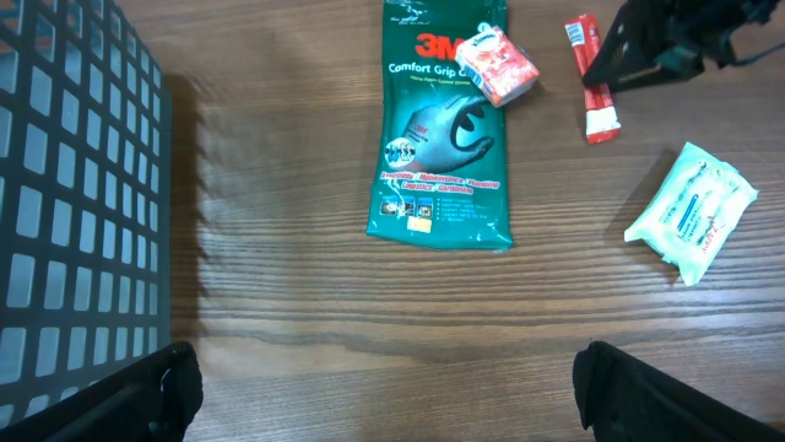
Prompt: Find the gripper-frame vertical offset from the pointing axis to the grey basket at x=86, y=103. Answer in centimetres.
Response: Move 2.7 cm up.

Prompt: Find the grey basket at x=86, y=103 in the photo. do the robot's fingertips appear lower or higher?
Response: The robot's fingertips are lower in the photo.

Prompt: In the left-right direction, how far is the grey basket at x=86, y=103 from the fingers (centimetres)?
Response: Should be 20.6 cm to the left.

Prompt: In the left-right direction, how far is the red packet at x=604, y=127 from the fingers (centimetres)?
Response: Should be 21.5 cm to the right.

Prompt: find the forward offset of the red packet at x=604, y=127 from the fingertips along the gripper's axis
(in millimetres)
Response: 337 mm.

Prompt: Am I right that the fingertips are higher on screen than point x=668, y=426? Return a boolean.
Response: True.

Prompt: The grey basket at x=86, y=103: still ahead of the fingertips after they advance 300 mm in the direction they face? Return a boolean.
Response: false

